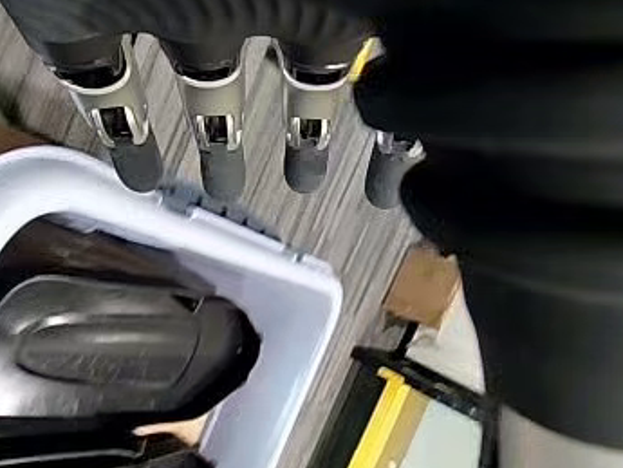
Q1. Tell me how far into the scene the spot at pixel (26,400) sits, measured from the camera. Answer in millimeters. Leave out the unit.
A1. 343

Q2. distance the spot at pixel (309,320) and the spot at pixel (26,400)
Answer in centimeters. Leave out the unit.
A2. 26

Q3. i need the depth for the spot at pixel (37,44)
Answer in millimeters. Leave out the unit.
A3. 103

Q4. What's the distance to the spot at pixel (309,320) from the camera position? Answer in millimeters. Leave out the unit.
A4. 530

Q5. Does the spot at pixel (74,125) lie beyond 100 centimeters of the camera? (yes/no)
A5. no

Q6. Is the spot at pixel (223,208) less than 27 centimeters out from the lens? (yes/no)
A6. no

